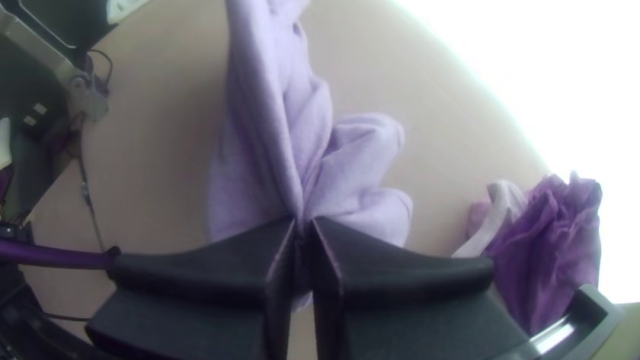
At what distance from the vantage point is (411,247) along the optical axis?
0.34 m

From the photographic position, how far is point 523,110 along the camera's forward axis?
1.285 ft

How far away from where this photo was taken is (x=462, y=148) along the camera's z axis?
0.37m

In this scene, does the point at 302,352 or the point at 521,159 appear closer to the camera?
the point at 302,352

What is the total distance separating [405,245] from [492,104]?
304 millimetres

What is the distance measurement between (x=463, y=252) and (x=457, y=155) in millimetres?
164

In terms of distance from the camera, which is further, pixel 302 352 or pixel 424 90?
pixel 424 90

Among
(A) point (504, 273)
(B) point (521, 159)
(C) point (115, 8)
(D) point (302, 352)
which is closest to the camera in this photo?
(A) point (504, 273)

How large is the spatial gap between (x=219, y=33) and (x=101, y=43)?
0.41m

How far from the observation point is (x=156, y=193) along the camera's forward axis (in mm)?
359

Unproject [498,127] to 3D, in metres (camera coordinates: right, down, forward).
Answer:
(0.321, -0.083, 0.382)

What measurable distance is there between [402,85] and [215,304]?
1.418 feet

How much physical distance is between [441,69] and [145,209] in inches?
22.22

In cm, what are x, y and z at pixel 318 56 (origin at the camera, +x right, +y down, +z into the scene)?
(0.0, -21.2, 41.6)

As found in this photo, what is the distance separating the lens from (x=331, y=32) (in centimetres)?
42.9

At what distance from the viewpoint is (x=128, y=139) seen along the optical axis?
38.2cm

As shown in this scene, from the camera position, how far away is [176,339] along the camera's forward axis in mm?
30

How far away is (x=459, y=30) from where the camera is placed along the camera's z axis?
1.443 feet

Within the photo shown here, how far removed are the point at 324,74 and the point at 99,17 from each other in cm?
79.3

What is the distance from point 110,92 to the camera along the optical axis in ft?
1.34

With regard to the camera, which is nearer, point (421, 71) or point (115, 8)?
point (421, 71)

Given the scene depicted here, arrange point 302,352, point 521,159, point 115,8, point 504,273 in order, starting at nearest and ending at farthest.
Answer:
point 504,273 → point 302,352 → point 521,159 → point 115,8

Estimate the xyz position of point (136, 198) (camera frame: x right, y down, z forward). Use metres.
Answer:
(-0.301, 0.039, 0.357)
